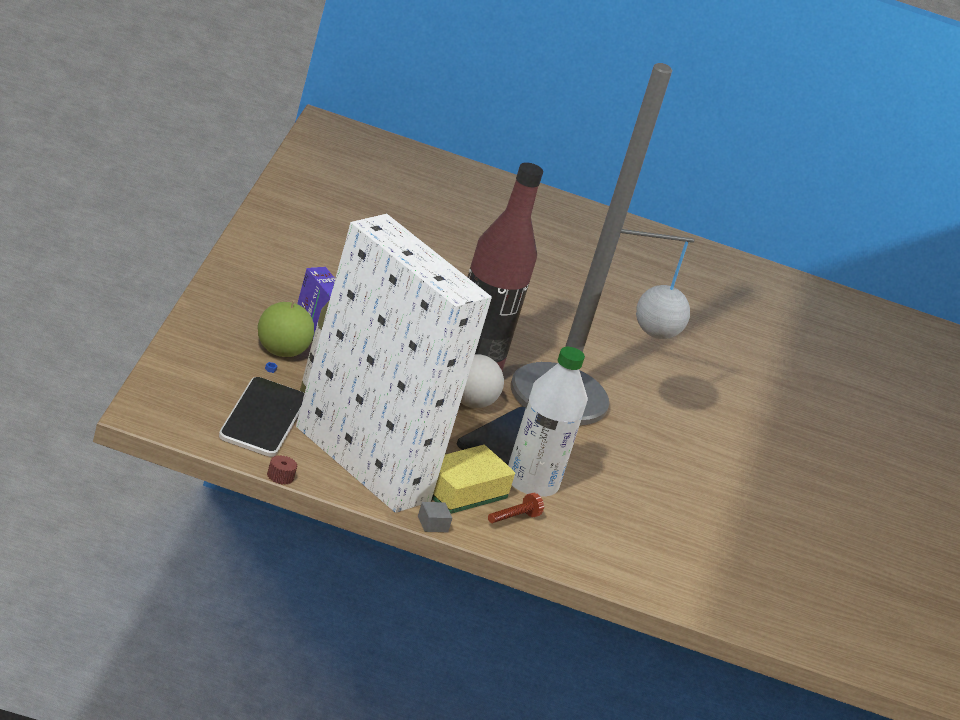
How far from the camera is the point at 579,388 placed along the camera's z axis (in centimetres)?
390.4

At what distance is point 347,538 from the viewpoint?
498.3 cm

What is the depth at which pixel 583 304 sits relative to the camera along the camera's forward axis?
13.386ft

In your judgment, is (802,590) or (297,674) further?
(297,674)

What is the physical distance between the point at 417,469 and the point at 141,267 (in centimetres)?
174.9

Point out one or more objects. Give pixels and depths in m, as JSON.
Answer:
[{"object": "gear", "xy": [282, 469], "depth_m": 3.837}, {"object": "phone", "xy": [262, 417], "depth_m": 3.940}]

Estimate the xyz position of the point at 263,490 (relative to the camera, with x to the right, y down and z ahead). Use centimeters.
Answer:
(-25.3, 15.3, 385.2)

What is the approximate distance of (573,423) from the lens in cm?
391.6

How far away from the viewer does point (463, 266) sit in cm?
438.3

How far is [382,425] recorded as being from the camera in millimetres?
3840

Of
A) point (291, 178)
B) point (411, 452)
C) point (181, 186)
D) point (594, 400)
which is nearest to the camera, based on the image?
point (411, 452)

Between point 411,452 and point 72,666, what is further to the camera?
point 72,666

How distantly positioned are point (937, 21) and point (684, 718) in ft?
3.63

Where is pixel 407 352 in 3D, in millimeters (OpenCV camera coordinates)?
(-83, -9, 3782)

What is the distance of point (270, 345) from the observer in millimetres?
4052

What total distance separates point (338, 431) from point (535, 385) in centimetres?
24.0

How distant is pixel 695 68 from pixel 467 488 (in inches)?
35.01

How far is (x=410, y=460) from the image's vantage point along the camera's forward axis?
150.27 inches
